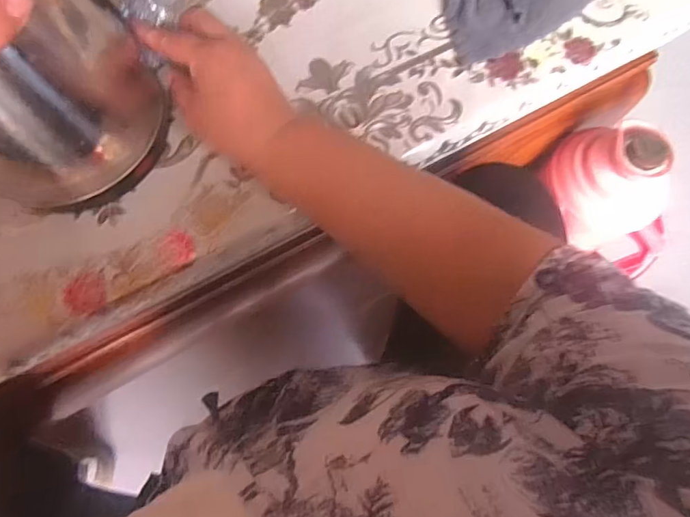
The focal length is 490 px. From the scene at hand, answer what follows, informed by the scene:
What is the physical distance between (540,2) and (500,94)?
96mm

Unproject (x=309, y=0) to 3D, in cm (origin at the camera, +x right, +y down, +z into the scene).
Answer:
(-3.2, -24.0, 44.0)

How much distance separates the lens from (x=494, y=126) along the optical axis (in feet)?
1.471

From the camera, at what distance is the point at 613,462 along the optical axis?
20.4 centimetres

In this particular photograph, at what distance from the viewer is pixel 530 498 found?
0.624 ft

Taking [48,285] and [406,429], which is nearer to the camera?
[406,429]

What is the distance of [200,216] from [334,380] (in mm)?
162

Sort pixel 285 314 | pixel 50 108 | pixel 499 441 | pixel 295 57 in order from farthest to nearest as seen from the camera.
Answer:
pixel 285 314
pixel 295 57
pixel 50 108
pixel 499 441

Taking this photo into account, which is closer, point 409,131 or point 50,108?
point 50,108

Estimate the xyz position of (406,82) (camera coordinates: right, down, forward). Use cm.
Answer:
(5.5, -15.5, 42.4)

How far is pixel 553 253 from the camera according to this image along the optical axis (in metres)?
0.302

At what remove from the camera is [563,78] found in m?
0.439

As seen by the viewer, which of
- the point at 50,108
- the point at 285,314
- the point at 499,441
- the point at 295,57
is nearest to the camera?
the point at 499,441

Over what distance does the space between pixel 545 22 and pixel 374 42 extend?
0.518 ft

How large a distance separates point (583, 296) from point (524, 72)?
0.792ft

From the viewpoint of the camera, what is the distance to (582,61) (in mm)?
437

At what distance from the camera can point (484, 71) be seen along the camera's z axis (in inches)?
16.88

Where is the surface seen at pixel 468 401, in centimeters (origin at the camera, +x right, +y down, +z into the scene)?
(5.9, 6.8, 24.4)

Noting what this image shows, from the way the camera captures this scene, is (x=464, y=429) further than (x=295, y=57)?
No

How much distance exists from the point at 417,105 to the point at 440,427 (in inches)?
11.13

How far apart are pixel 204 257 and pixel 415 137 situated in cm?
19.9

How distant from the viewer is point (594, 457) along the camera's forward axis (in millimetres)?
211

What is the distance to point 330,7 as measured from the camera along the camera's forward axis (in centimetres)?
43.9
